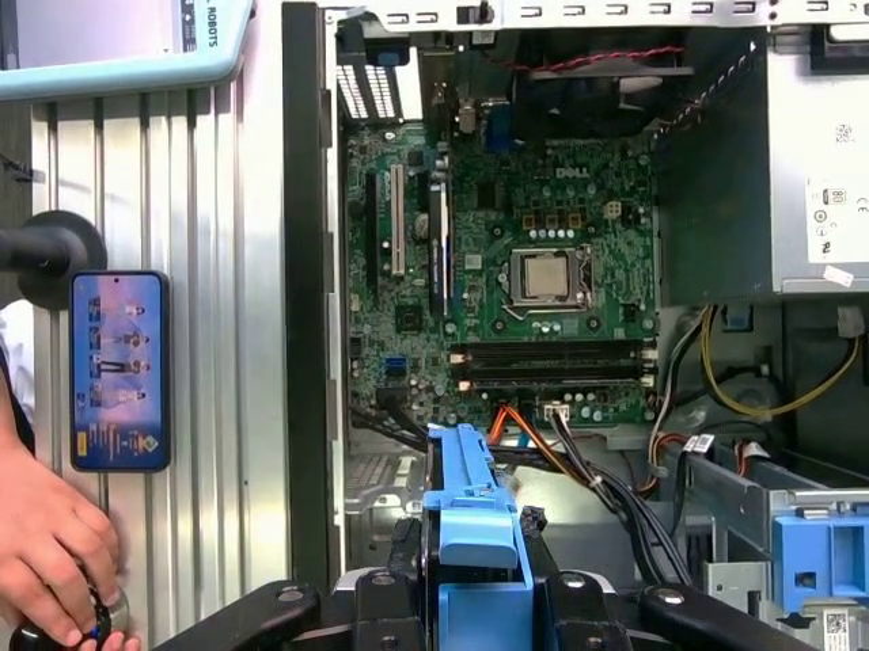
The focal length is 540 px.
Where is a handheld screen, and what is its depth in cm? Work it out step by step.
Pixel: (120, 370)
Opposite edges: (118, 271), (121, 471)
Size in the image = sqrt((121 - 118)**2 + (471 - 271)**2) = 200 px
Actual size ~ 16.4 cm
Depth = focal length * actual size / size in the image = 540 * 16.4 / 200 = 44.3 cm
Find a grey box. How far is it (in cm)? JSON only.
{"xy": [815, 151], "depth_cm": 28.4}
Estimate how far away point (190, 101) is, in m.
0.45
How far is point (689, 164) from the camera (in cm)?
38.1
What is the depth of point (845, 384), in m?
0.36
